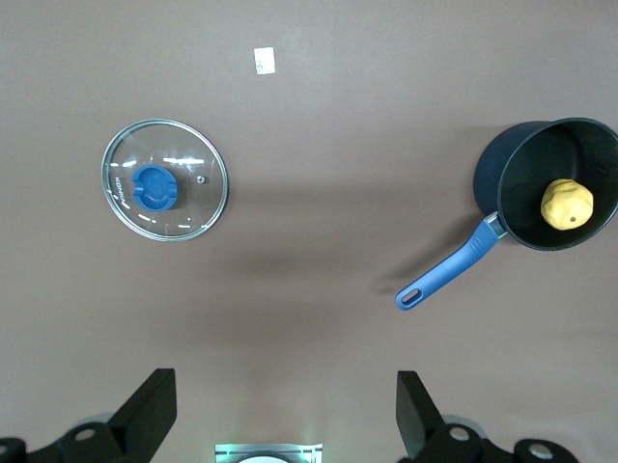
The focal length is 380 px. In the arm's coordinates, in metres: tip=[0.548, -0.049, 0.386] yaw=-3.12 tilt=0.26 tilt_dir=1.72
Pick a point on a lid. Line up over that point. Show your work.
Lid: pixel (164, 173)
Where the gripper would land: (294, 187)
Error right in the image ≈ -0.161 m
Error up in the image ≈ 0.034 m
Image right, in the arm's axes = (cos(yaw), sin(yaw)) = (cos(-3.12), sin(-3.12)) = (-1.000, -0.022)
Image up, in the arm's axes = (-sin(yaw), cos(yaw)) = (0.022, -1.000)
Move = error right × image right + error up × image up = -0.161 × (-1.000, -0.022) + 0.034 × (0.022, -1.000) = (0.162, -0.030) m
New position = tip + move = (0.548, -0.049) + (0.162, -0.030) = (0.710, -0.079) m
Distance to move = √(0.162² + (-0.030)²) = 0.165 m
Lined up already (within 0.02 m)? 0.165 ≥ 0.02, so no
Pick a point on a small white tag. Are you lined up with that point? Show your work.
Small white tag: pixel (265, 55)
Where the gripper would land: (294, 187)
Error right in the image ≈ -0.031 m
Error up in the image ≈ 0.173 m
Image right, in the arm's axes = (cos(yaw), sin(yaw)) = (cos(-3.12), sin(-3.12)) = (-1.000, -0.022)
Image up, in the arm's axes = (-sin(yaw), cos(yaw)) = (0.022, -1.000)
Move = error right × image right + error up × image up = -0.031 × (-1.000, -0.022) + 0.173 × (0.022, -1.000) = (0.035, -0.172) m
New position = tip + move = (0.548, -0.049) + (0.035, -0.172) = (0.583, -0.221) m
Distance to move = √(0.035² + (-0.172)²) = 0.176 m
Lined up (within 0.02 m)? 0.176 ≥ 0.02, so no
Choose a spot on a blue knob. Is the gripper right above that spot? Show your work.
Blue knob: pixel (155, 193)
Where the gripper would land: (294, 187)
Error right in the image ≈ -0.176 m
Error up in the image ≈ 0.009 m
Image right, in the arm's axes = (cos(yaw), sin(yaw)) = (cos(-3.12), sin(-3.12)) = (-1.000, -0.022)
Image up, in the arm's axes = (-sin(yaw), cos(yaw)) = (0.022, -1.000)
Move = error right × image right + error up × image up = -0.176 × (-1.000, -0.022) + 0.009 × (0.022, -1.000) = (0.176, -0.005) m
New position = tip + move = (0.548, -0.049) + (0.176, -0.005) = (0.724, -0.054) m
Distance to move = √(0.176² + (-0.005)²) = 0.176 m
Lined up (within 0.02 m)? 0.176 ≥ 0.02, so no
